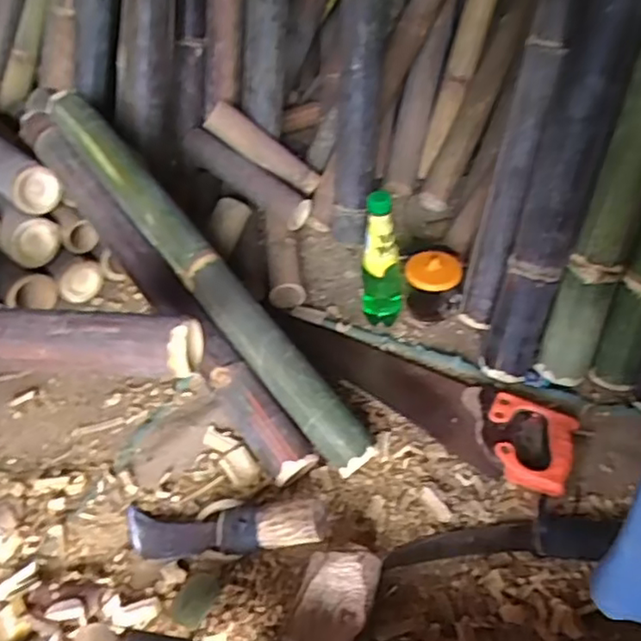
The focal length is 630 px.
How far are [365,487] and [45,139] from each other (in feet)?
2.130

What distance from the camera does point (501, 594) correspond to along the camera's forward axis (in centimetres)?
65.9

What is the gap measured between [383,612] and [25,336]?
456 millimetres

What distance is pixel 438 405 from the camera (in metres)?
0.824

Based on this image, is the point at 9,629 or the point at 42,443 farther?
the point at 42,443

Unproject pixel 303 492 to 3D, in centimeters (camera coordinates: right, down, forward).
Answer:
(-2.0, 20.5, 75.7)

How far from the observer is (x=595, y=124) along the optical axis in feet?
2.321

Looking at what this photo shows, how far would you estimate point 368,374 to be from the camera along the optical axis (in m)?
0.871

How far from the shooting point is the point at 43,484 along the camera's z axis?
2.532 feet

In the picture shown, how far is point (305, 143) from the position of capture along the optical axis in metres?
1.337

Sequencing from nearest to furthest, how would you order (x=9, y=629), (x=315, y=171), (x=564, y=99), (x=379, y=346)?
(x=9, y=629) → (x=564, y=99) → (x=379, y=346) → (x=315, y=171)

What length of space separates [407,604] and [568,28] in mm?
672

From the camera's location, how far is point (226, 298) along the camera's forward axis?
0.791 m

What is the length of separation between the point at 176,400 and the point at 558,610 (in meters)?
0.521

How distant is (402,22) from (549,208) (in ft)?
1.791

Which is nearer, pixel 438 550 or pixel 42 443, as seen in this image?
pixel 438 550

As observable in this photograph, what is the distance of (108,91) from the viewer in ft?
3.760

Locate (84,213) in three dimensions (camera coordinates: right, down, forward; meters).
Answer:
(-0.318, -0.145, 0.855)

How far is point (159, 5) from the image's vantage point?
0.947 meters

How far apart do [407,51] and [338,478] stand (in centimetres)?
74.3

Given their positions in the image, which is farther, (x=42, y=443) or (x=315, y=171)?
(x=315, y=171)

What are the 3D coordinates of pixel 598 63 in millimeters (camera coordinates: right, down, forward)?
(300, -278, 685)

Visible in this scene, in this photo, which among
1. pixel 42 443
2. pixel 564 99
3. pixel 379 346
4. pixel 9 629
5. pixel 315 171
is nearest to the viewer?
pixel 9 629
